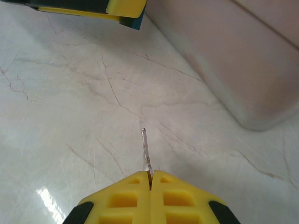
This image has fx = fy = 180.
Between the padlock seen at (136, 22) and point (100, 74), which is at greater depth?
Point (100, 74).
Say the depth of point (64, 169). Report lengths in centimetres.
13.1cm.
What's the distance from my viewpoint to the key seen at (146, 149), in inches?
5.0in.
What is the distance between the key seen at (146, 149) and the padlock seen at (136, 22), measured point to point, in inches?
3.5in.
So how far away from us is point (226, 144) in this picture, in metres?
0.122m.
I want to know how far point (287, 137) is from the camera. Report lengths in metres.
0.119m.
